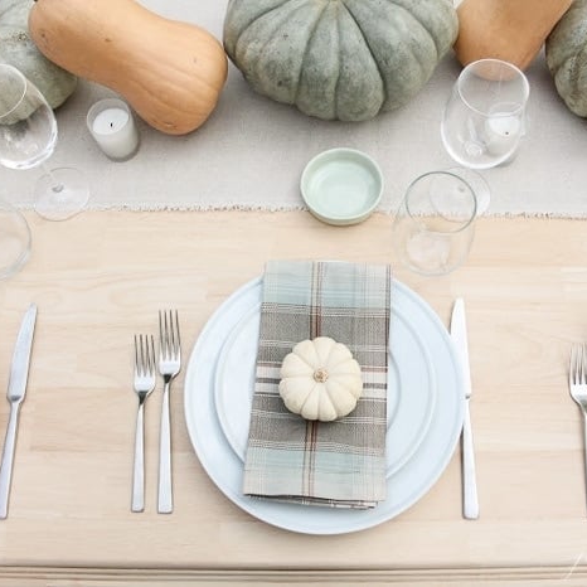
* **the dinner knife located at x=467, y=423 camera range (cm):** 95.7
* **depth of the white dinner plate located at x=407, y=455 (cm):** 91.2
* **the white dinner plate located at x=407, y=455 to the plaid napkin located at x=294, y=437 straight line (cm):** 11.2
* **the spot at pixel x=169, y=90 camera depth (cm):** 105.9
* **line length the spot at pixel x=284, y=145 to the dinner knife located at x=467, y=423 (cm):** 40.9
